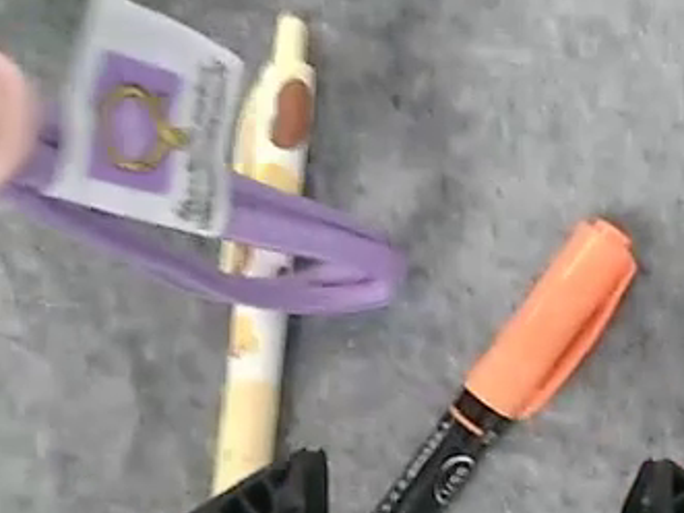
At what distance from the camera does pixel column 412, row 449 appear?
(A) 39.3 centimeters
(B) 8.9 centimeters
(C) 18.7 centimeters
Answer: (C)
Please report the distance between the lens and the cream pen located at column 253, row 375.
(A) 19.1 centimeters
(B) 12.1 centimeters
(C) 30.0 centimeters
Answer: (A)
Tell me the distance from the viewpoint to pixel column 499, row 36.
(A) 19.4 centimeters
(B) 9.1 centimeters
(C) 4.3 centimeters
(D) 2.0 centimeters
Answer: (A)
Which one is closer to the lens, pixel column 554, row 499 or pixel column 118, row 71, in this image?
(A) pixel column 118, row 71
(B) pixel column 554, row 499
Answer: (A)
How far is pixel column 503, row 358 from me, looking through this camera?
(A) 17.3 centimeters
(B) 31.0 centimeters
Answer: (A)
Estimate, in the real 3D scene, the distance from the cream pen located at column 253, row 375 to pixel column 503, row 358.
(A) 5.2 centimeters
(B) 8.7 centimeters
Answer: (A)
